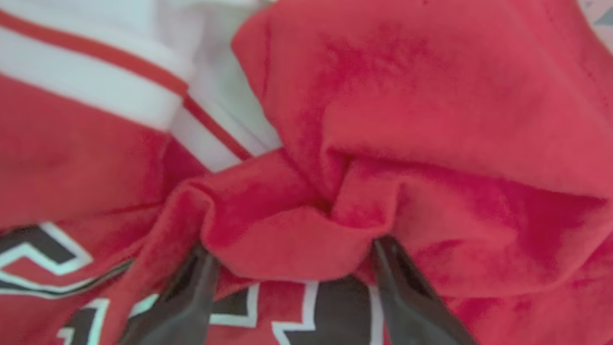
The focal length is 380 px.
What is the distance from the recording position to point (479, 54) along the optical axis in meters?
0.093

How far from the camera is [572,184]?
93 mm

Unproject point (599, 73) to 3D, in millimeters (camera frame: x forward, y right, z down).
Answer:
(112, 84, -28)

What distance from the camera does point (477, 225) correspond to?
3.99 inches

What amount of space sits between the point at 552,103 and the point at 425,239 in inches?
1.74

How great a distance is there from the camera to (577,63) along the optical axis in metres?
0.111

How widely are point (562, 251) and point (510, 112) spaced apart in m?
0.040

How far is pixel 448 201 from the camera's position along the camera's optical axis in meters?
0.099

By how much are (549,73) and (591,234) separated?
0.138 ft

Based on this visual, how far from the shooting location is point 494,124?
0.094 metres

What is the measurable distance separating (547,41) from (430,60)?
40 mm

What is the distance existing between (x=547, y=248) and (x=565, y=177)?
21 mm

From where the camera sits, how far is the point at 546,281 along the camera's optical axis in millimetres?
99

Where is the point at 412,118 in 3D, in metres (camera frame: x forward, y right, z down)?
(0.094, 0.026, -0.013)

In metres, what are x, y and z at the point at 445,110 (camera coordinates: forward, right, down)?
(0.094, 0.033, -0.015)

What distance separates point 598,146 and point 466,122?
33mm

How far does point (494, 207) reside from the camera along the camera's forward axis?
4.07 inches

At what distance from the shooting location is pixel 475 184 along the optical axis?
0.102m
